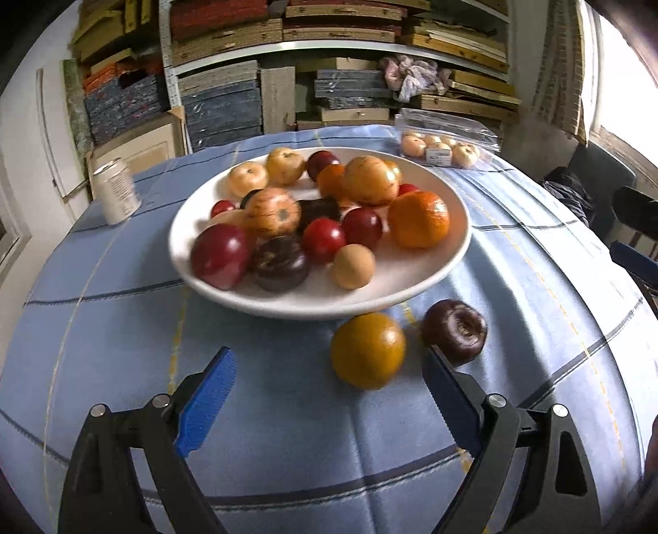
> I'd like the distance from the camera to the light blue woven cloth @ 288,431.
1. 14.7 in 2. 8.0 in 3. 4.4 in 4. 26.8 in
3. 4.4 in
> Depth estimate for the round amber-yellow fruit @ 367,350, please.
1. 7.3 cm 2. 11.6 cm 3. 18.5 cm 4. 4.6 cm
2. 11.6 cm
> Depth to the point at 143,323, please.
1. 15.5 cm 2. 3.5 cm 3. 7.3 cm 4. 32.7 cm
1. 15.5 cm
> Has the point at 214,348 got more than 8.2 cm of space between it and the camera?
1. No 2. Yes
2. Yes
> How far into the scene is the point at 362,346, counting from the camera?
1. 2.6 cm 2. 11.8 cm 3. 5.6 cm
2. 11.8 cm
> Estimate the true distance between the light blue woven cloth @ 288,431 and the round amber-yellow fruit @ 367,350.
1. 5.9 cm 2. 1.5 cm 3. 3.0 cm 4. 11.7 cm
1. 5.9 cm
